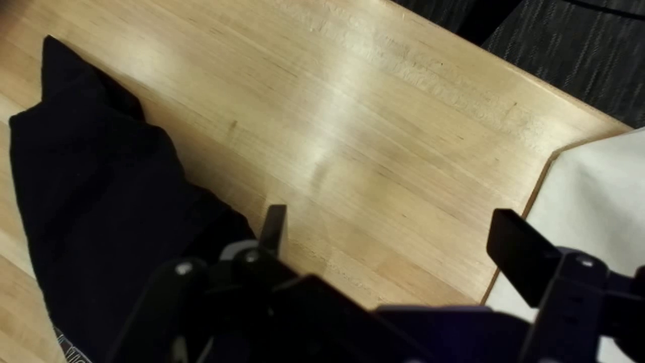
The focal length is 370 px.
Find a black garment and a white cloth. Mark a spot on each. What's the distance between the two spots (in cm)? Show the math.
Black garment: pixel (117, 216), depth ≈ 30.1 cm
White cloth: pixel (587, 209), depth ≈ 29.3 cm
Gap across the image ≈ 37.7 cm
Depth gap = 30.1 - 29.3 = 0.8 cm
Straight-line distance = √(gap across the image² + depth gap²) = √(37.7² + 0.8²) = 37.7 cm
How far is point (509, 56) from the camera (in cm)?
103.0
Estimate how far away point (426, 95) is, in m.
0.307
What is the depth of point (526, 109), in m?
0.294
